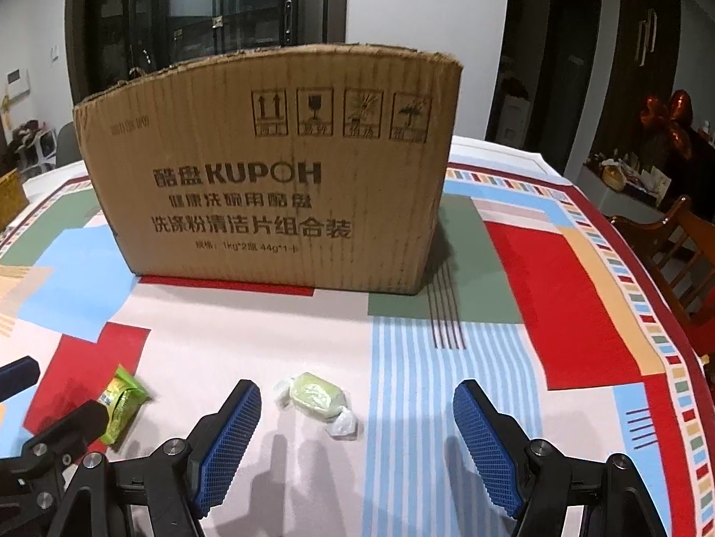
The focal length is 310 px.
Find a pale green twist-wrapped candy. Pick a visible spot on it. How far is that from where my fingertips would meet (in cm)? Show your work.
Where the fingertips would meet: pixel (359, 382), depth ~ 12.9 cm
Pale green twist-wrapped candy: pixel (317, 397), depth ~ 14.7 cm
Ahead = object depth - fingertip depth = 14.7 - 12.9 = 1.8 cm
Right of the fingertips ~ -2.1 cm
Down from the fingertips ~ 1.3 cm
Straight-line distance = sqrt(ahead**2 + right**2 + down**2) = sqrt(1.8**2 + (-2.1)**2 + 1.3**2) = 3.1 cm
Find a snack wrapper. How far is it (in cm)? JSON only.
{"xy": [122, 397], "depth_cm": 13.1}
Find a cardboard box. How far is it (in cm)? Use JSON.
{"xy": [294, 166], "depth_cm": 14.3}
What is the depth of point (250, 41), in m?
2.35
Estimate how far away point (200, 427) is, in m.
0.08
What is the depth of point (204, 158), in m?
0.14
